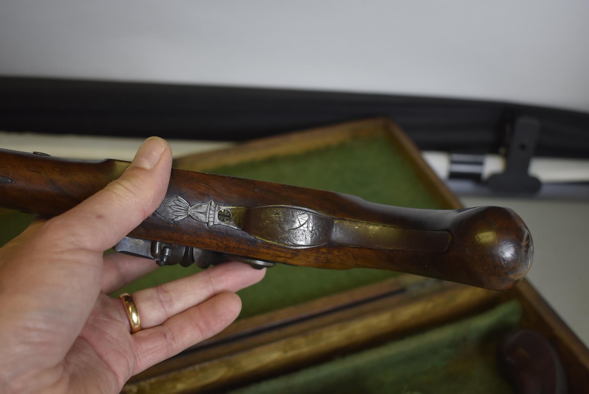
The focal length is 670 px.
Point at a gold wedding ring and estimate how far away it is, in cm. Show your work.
Location: (131, 312)
Edge pixels: (125, 293), (137, 331)
Apparent size = sqrt((137 - 125)**2 + (331 - 293)**2) = 40 px
Physical size ~ 2.0 cm
Depth = focal length * physical size / apparent size = 670 * 2.0 / 40 = 33.5 cm
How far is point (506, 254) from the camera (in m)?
0.26
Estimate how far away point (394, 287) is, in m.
0.40
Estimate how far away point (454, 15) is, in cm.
47.1
